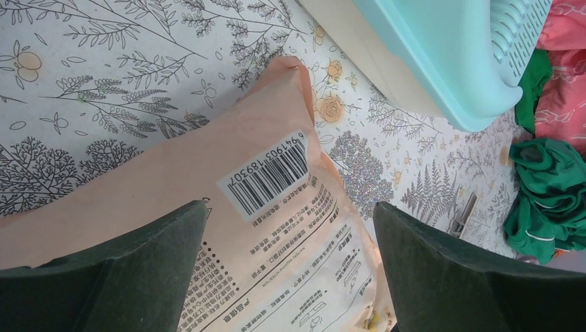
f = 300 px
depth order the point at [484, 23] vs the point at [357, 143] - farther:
point at [357, 143]
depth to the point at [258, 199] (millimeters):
185
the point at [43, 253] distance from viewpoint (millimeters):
152
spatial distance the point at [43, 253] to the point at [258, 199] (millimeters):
115
